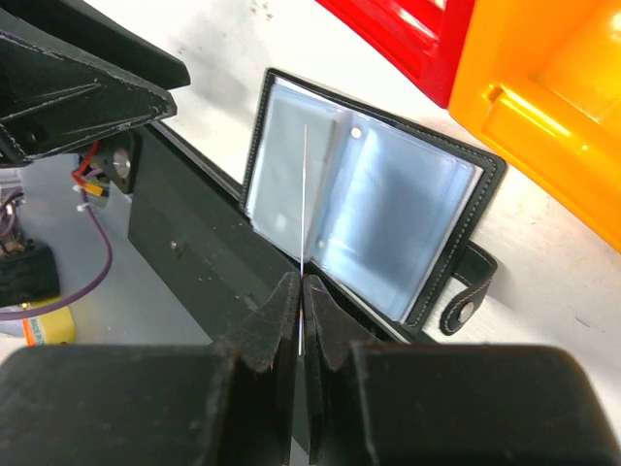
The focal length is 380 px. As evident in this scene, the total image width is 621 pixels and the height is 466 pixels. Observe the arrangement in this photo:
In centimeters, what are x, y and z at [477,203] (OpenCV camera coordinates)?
(7.8, -1.3, 17.4)

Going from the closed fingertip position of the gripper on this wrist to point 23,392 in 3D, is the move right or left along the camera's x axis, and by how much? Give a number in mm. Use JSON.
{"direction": "left", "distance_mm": 20}

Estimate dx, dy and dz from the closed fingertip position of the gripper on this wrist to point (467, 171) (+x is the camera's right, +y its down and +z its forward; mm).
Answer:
(75, -46, 24)

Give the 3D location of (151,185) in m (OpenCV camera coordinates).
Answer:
(-0.153, -0.045, 0.372)

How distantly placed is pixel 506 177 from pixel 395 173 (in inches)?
2.04

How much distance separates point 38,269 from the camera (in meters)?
0.612

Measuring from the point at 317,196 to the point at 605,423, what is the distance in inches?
7.91

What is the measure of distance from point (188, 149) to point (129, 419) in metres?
0.324

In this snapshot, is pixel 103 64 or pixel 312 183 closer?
pixel 103 64

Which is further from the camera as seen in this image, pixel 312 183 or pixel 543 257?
pixel 312 183

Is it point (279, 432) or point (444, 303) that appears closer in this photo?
point (279, 432)

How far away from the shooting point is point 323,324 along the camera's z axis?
0.091 metres

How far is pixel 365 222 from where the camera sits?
21.4cm

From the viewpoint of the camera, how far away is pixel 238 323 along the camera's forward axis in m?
0.323

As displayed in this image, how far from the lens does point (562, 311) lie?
16.6cm

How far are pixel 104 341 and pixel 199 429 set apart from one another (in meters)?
0.609

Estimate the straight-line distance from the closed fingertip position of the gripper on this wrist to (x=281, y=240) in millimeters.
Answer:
105

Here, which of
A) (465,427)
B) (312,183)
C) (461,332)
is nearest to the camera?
(465,427)

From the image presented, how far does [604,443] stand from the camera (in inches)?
1.14

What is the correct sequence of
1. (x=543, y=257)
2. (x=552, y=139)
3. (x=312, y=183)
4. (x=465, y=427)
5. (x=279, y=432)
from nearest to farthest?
(x=465, y=427)
(x=279, y=432)
(x=552, y=139)
(x=543, y=257)
(x=312, y=183)

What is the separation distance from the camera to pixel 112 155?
39.6cm

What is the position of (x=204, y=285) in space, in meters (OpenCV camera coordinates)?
(-0.095, 0.049, 0.347)

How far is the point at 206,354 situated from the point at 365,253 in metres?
0.189

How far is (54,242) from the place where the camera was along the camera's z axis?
60.2 centimetres

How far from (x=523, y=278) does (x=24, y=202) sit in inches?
30.60

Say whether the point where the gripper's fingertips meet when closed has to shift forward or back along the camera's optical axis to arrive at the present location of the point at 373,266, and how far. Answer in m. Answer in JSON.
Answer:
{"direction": "forward", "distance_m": 0.067}

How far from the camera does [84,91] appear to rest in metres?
0.187
